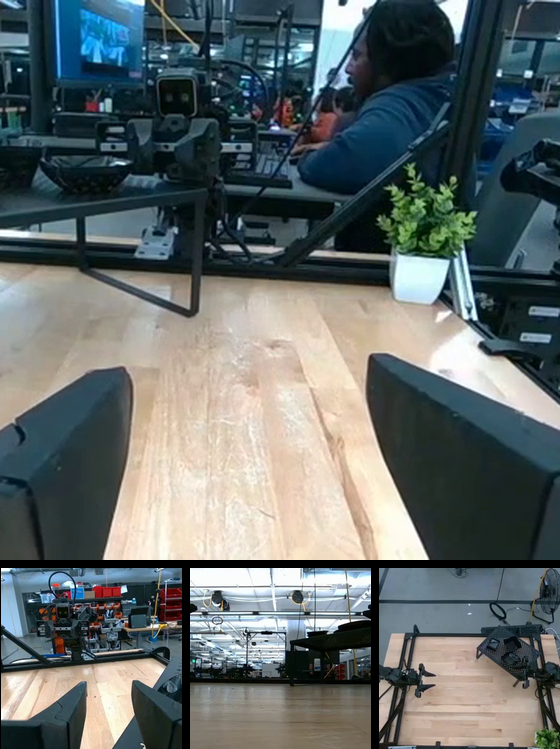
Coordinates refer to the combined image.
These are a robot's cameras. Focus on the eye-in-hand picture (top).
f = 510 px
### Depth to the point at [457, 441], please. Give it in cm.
approximately 8.0 centimetres

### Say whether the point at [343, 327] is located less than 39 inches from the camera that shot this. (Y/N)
Y

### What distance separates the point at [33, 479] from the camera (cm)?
approximately 5.6 centimetres

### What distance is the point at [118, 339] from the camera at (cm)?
approximately 52.5 centimetres

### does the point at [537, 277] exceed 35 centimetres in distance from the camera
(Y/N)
Y

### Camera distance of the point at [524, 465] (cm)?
approximately 6.7 centimetres

